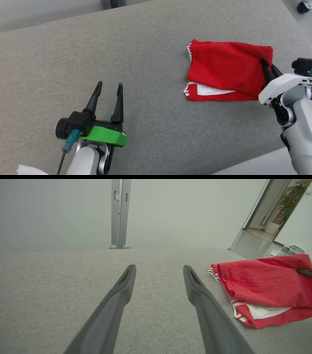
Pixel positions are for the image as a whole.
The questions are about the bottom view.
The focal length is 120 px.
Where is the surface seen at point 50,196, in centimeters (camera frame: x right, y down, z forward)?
(-40.3, -25.4, 43.4)

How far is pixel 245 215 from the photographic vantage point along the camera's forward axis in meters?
0.932

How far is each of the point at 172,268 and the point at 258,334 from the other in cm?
21.1

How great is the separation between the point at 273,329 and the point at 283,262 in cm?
15.6

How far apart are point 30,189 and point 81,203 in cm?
16.8

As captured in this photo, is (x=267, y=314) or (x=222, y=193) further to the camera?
(x=222, y=193)

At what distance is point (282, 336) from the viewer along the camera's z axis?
0.207 m

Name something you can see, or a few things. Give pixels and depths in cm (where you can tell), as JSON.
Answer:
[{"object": "garment", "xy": [263, 281], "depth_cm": 25.3}, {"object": "potted plant", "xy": [290, 201]}]

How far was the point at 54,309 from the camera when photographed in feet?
0.531

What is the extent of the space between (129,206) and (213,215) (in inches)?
22.38

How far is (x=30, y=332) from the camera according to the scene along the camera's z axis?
132 millimetres

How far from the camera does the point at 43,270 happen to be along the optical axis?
0.727 feet

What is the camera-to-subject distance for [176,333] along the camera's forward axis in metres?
0.170

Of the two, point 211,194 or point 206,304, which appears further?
point 211,194

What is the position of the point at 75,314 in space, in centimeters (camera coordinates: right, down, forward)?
(-11.2, 7.3, 16.2)

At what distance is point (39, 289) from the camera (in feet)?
0.599

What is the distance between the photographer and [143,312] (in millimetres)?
186

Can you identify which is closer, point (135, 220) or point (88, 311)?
point (88, 311)
